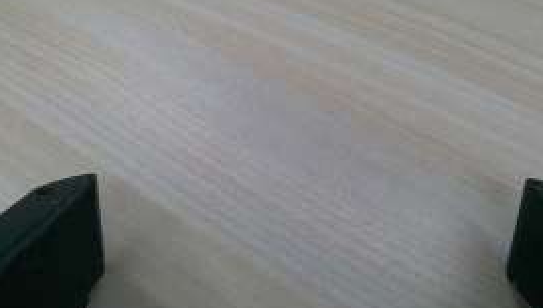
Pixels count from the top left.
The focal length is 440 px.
In this image, the depth of point (x=51, y=175) is roughly 11.1 centimeters.
Along the camera's viewing axis, point (x=513, y=213) is 10.9 centimeters out.
The camera sees point (x=313, y=177) at a depth of 11.2 centimeters.
Point (x=49, y=130) lies at a distance from point (x=51, y=175) of about 1.4 centimeters.
The distance separating point (x=513, y=213) and point (x=313, y=177) is roughly 5.0 centimeters.
Measured from the camera, point (x=49, y=130) is 11.7 centimeters away.
Measured in 3D, the distance from point (x=159, y=256) to point (x=146, y=152) is 2.8 centimeters.
